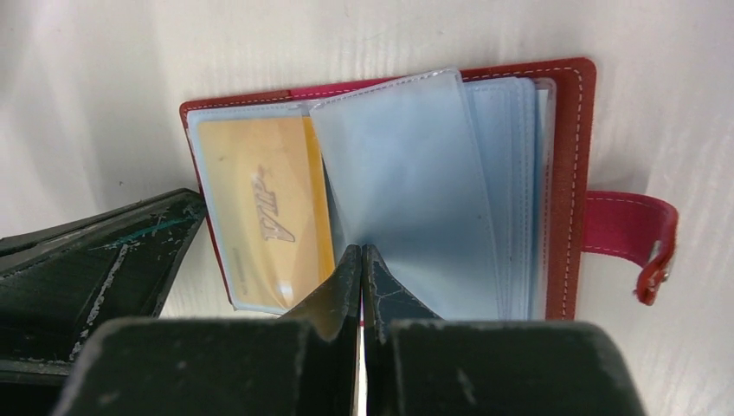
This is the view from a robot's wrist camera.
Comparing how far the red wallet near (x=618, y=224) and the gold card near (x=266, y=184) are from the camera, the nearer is the red wallet.
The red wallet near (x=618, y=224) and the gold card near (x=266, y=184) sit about 12.6cm from each other.
